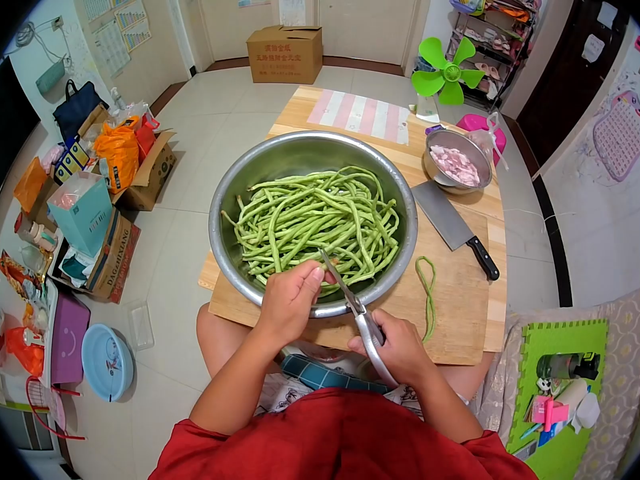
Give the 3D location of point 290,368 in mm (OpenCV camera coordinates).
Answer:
(-90, 372, 639)

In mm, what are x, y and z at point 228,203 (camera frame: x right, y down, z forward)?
(-164, -65, 416)

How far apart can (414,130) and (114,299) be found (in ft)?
5.077

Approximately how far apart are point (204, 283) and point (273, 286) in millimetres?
274

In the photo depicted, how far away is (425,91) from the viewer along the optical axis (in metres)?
0.589

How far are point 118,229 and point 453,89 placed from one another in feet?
4.841

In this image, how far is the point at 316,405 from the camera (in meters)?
0.346

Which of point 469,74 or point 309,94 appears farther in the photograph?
point 309,94

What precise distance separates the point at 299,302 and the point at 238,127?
59.10 inches

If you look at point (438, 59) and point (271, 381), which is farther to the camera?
point (438, 59)

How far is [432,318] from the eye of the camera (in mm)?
424

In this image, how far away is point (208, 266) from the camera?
481 millimetres

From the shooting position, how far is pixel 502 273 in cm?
49.0

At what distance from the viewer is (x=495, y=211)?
56.1cm

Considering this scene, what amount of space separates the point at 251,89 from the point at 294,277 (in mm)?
1941

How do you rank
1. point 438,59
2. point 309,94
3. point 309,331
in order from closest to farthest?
point 309,331
point 438,59
point 309,94

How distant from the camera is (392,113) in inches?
27.39

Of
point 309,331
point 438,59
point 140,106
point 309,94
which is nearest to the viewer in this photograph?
point 309,331

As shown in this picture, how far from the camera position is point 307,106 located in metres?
0.685

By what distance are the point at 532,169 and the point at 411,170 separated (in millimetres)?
1798

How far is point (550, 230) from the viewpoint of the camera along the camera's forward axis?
110.7 centimetres

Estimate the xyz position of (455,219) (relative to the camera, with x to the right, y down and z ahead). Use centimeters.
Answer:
(32.0, -4.8, 51.9)

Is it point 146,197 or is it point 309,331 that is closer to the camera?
point 309,331
